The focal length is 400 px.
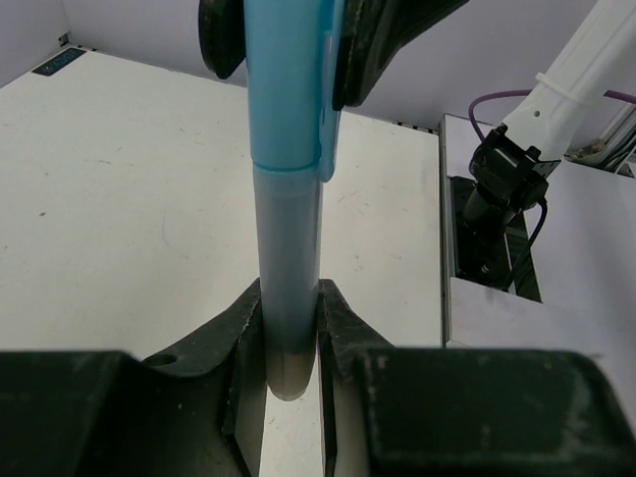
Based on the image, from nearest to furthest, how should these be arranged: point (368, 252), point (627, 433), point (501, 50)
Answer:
point (627, 433) < point (368, 252) < point (501, 50)

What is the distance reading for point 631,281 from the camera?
1.820 feet

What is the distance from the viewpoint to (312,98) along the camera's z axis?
3.09 inches

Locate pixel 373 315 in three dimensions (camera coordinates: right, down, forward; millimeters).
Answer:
(61, 85, 445)

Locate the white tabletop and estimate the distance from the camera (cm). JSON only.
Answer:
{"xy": [114, 219], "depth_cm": 47.3}

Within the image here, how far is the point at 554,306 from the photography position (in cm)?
50.2

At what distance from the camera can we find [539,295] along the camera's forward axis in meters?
0.511

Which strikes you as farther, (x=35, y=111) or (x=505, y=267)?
(x=35, y=111)

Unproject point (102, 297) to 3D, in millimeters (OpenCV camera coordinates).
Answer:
(-222, 60, 404)

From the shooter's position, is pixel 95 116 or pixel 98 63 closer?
pixel 95 116

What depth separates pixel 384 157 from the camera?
65.0 centimetres

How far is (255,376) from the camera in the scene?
0.110 meters

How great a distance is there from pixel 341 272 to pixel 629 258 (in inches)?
17.34

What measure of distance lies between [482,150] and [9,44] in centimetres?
75.5

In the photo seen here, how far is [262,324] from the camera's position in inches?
4.80

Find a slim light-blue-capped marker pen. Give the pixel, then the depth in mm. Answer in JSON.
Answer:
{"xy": [288, 116], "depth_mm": 79}

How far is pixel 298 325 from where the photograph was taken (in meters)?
0.111

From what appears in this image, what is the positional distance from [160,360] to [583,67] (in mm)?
462

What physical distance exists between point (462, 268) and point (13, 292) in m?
0.501
